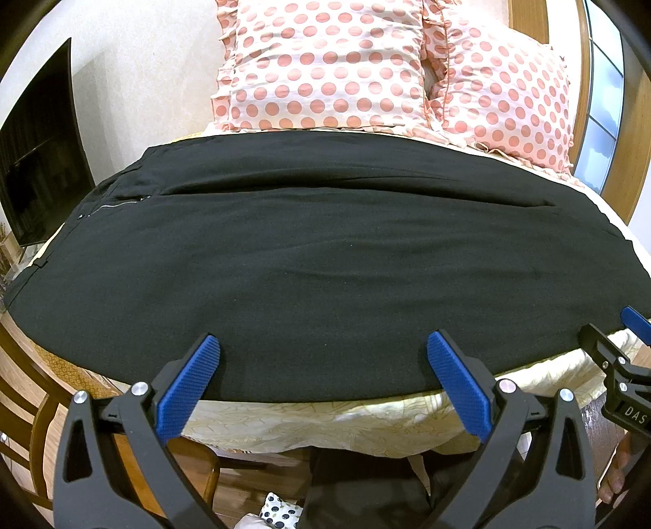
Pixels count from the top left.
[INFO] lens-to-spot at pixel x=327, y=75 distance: 14.5 inches
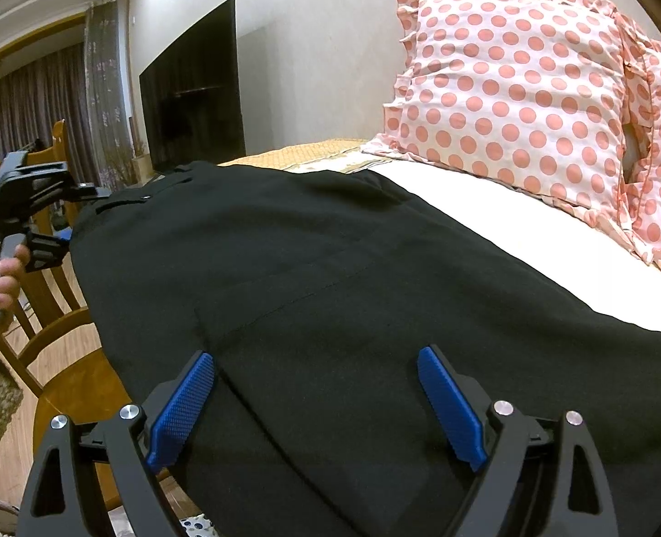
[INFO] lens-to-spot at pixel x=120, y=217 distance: 8.9 inches
